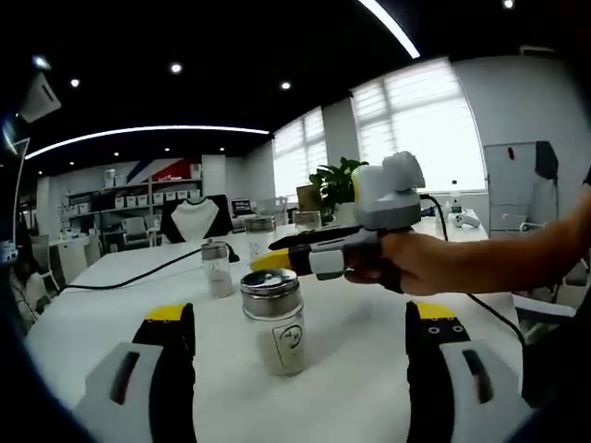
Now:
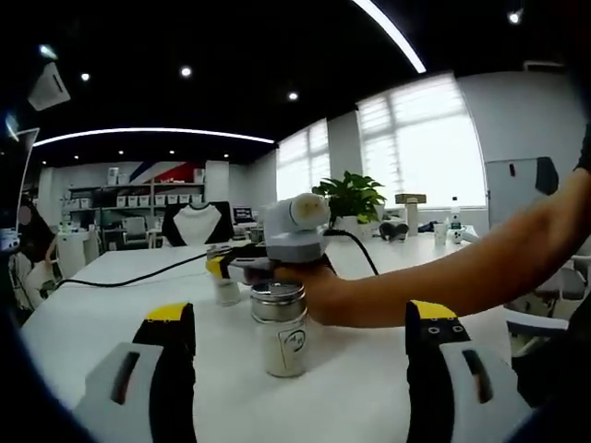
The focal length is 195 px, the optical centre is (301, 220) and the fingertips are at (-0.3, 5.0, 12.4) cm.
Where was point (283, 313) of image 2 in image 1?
[277, 307]
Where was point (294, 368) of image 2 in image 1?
[291, 366]
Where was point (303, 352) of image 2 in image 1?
[300, 347]
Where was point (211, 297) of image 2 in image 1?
[209, 292]
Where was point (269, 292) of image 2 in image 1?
[260, 285]
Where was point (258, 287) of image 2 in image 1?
[248, 280]
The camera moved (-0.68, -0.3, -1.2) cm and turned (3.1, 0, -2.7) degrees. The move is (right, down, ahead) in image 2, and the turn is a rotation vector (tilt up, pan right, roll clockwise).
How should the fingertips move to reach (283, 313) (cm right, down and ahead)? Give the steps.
Match in image 1: (277, 307)
Lens distortion: too large to triangulate
Depth ~ 12.9 cm
Right of the camera ~ -1.3 cm
Down from the camera ~ 6.7 cm
From the fingertips = (right, down, depth) - fingertips = (-1.3, 6.7, 12.9) - (-0.3, 5.0, 12.4) = (-1.0, 1.7, 0.5) cm
If I closed now, would that point be between the fingertips? maybe
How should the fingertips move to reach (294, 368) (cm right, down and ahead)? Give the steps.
Match in image 1: (291, 366)
Lens distortion: too large to triangulate
Depth ~ 13.1 cm
Right of the camera ~ -0.7 cm
Down from the camera ~ 12.7 cm
From the fingertips = (right, down, depth) - fingertips = (-0.7, 12.7, 13.1) - (-0.3, 5.0, 12.4) = (-0.4, 7.7, 0.7) cm
If I closed now, would that point be between the fingertips? no
